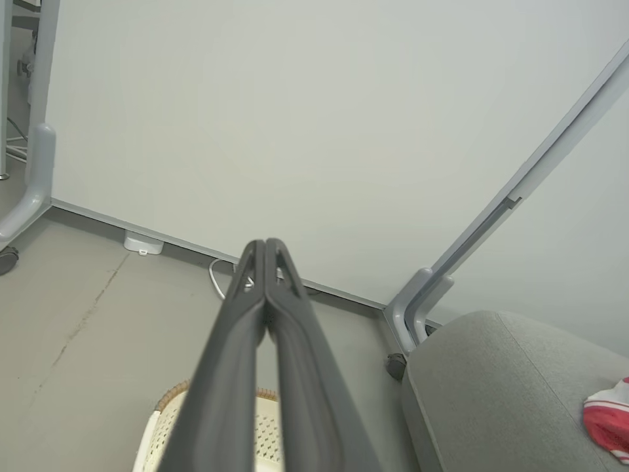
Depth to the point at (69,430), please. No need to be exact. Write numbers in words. forty-two centimetres
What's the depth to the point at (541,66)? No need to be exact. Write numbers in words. sixty-four centimetres
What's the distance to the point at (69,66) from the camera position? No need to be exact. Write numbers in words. fifty-one centimetres
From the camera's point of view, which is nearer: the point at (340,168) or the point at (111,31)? the point at (111,31)
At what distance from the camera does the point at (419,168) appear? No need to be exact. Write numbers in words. seventy-three centimetres
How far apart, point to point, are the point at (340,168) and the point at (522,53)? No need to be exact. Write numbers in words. forty centimetres
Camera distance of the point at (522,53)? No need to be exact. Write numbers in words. sixty-two centimetres
